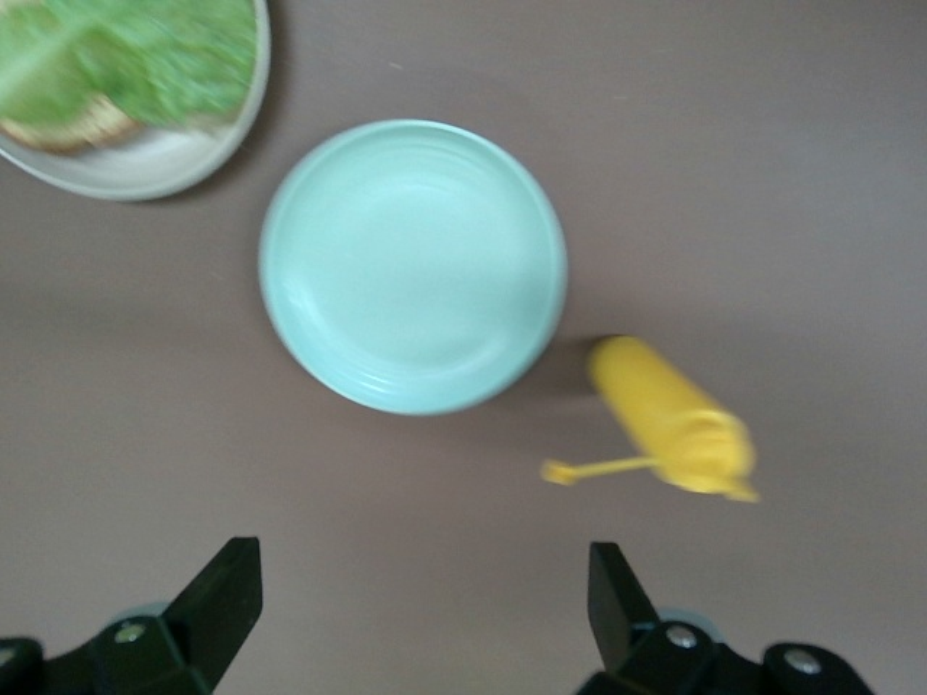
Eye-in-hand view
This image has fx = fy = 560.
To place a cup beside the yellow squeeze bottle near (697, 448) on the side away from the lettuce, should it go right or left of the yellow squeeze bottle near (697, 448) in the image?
right
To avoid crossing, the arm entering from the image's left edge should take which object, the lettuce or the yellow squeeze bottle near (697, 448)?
the lettuce
